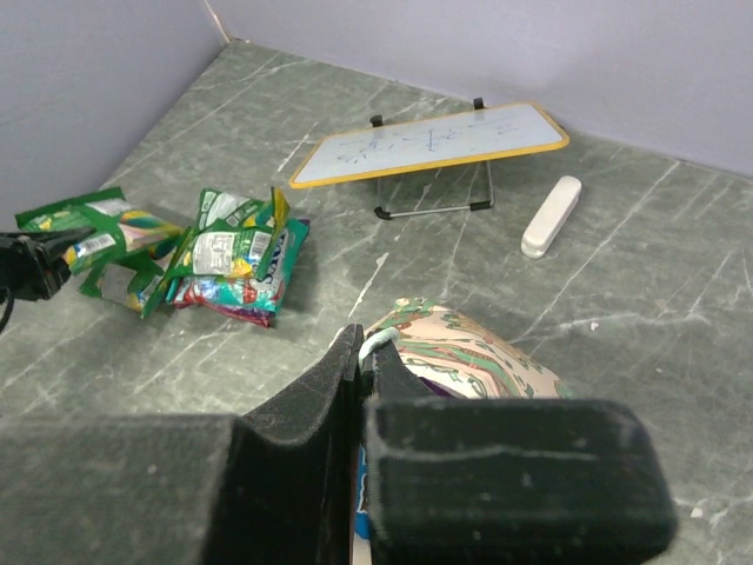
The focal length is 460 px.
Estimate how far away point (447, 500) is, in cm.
3.7
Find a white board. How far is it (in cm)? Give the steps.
Location: (511, 130)
Edge pixels: (304, 162), (554, 123)
Size in pixels = √((554 − 304)² + (162 − 123)²) = 253 px
Real size ≈ 29.6 cm
Distance from the camera = focal length × real size ÷ size in pixels = 460 × 29.6 ÷ 253 = 53.8 cm
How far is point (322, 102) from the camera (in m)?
0.74
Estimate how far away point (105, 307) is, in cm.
64.8
